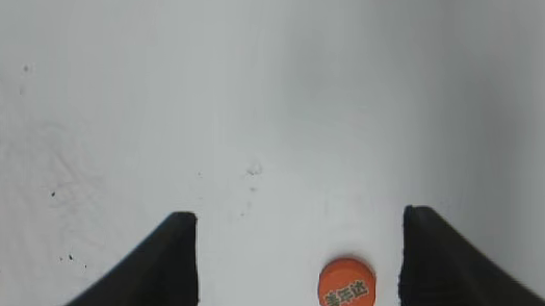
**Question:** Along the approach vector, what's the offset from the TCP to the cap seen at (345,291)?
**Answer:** 10.0 centimeters.

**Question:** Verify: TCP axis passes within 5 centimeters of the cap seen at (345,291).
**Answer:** No.

